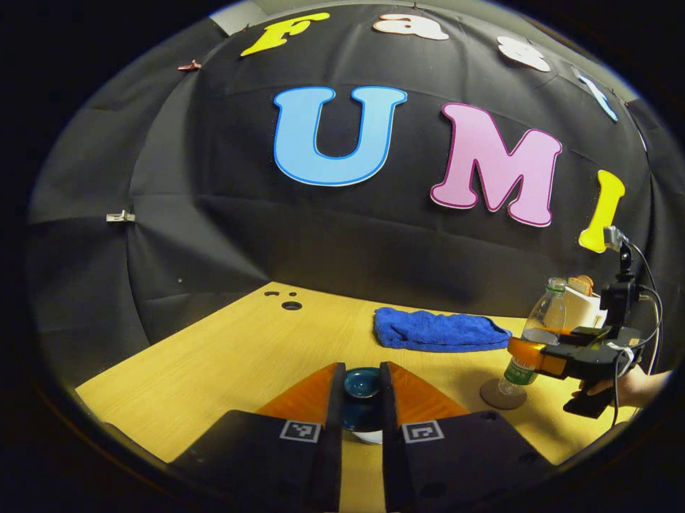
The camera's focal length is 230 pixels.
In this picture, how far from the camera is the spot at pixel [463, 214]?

Approx. 19.2 in

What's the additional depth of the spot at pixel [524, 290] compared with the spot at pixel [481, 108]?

Approx. 6.4 in

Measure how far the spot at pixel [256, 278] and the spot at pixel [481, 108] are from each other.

Approx. 34.6 in

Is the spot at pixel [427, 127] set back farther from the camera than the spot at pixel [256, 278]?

Nope

